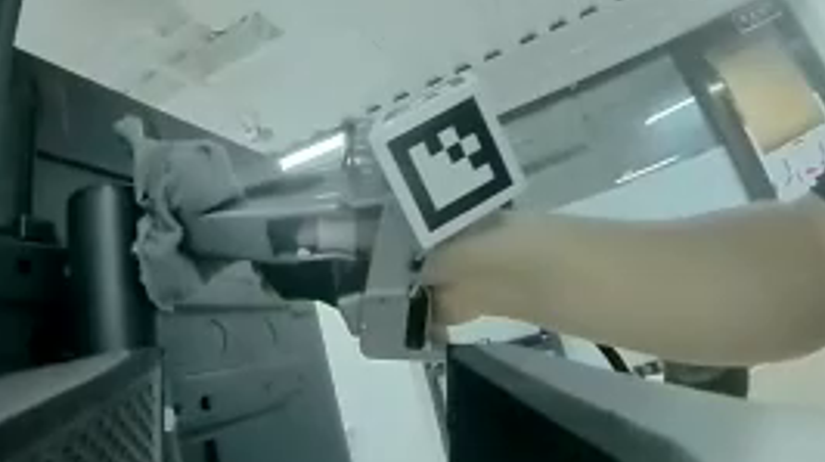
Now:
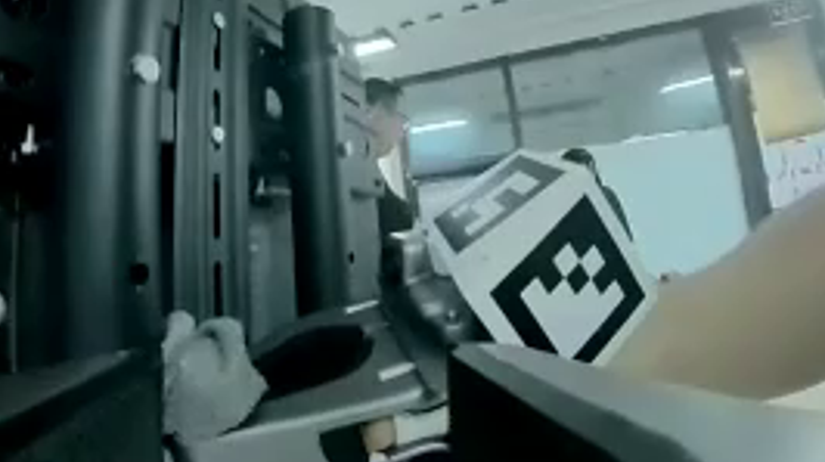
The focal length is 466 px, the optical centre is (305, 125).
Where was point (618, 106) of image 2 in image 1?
[605, 148]
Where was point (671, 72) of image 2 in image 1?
[651, 103]
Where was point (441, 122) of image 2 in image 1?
hidden
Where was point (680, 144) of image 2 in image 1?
[676, 171]
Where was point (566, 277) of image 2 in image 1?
moved
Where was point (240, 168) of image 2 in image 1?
out of view
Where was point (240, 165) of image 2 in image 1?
out of view
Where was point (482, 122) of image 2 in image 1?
hidden
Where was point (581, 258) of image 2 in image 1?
moved
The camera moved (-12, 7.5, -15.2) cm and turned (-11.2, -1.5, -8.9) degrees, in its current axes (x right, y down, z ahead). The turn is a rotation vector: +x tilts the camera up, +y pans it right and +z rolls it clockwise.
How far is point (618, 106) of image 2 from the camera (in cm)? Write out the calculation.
Same point in image 1: (605, 148)
Lens distortion: too large to triangulate
Depth ~ 327.8 cm
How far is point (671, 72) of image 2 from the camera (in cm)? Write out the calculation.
Same point in image 1: (651, 103)
Lens distortion: too large to triangulate
Depth ~ 311.0 cm
